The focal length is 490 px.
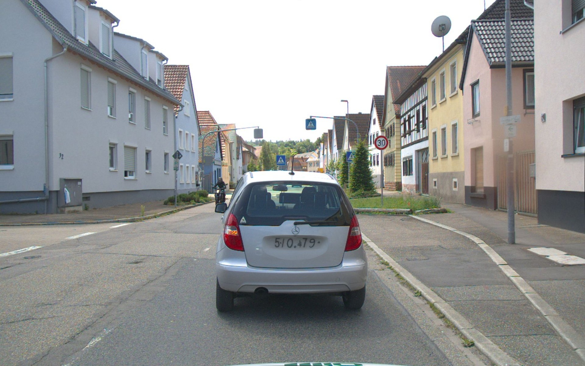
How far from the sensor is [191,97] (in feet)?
136

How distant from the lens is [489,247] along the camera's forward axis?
983 centimetres

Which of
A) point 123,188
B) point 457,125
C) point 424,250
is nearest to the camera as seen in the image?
point 424,250

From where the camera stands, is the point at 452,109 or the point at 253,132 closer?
the point at 452,109

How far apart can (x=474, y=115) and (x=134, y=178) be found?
60.4ft

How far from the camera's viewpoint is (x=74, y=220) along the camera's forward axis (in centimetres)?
1749

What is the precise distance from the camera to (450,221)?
15.4 meters

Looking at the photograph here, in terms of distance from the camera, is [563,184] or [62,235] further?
[62,235]

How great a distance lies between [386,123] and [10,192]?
37.8 metres

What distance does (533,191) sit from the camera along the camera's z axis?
1519 centimetres

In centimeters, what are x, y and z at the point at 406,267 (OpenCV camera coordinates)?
(189, 144, 851)

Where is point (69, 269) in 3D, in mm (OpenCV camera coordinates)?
(-3799, 1425, 8225)

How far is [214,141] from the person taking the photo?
51478 millimetres

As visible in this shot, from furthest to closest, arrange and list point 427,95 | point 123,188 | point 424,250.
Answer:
1. point 427,95
2. point 123,188
3. point 424,250

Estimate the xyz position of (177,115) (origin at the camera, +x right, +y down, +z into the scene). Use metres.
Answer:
(-8.78, -4.51, 36.13)

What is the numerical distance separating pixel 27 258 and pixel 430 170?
80.5ft

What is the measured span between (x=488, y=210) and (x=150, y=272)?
13.9 m

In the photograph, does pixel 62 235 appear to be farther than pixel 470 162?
No

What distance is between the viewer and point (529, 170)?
1550 cm

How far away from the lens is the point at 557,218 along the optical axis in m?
12.3

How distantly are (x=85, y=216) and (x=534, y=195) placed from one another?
1605 cm

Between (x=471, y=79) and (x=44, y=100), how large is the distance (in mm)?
17614

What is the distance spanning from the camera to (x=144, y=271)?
26.2ft
